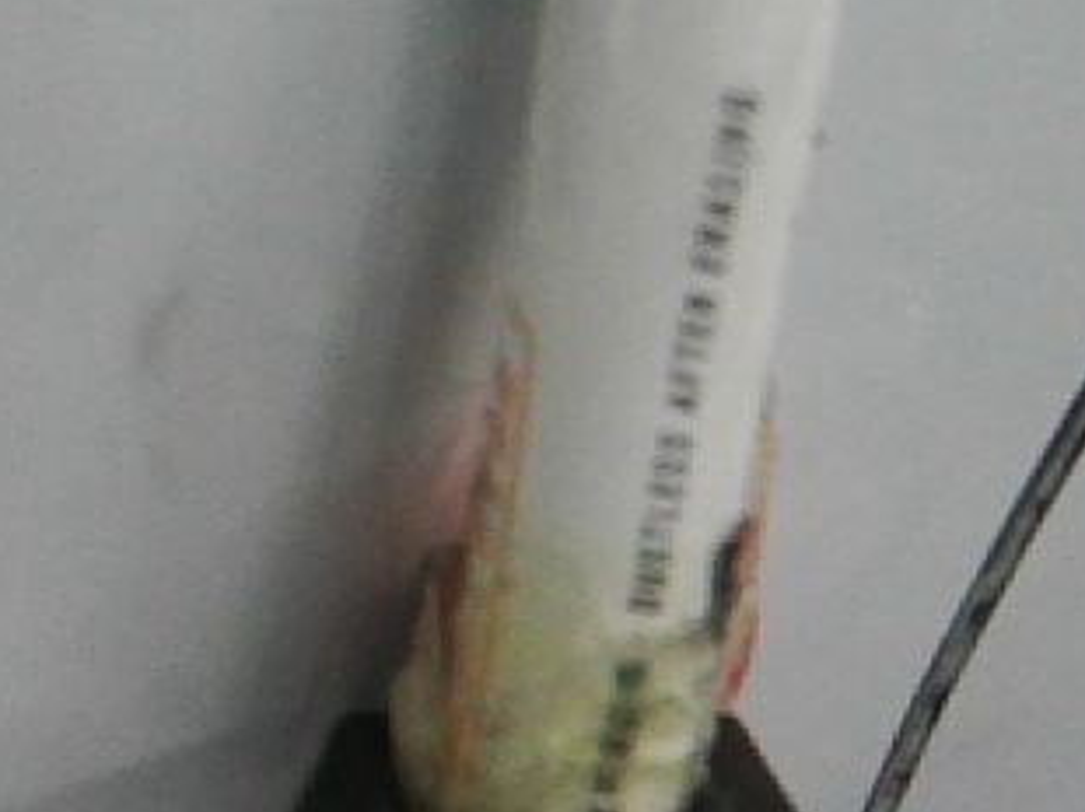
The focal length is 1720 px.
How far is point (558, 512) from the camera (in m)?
0.091
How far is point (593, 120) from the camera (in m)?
0.086
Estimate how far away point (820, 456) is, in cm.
12.0
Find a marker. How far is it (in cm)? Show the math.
Location: (586, 628)
Opposite edges: (497, 384), (765, 433)
Span in the image = sqrt((765 - 497)**2 + (433 - 384)**2) = 272 px
True span ~ 1.5 cm
Distance from the camera = focal length * true span / span in the image = 1720 * 1.5 / 272 = 9.5 cm
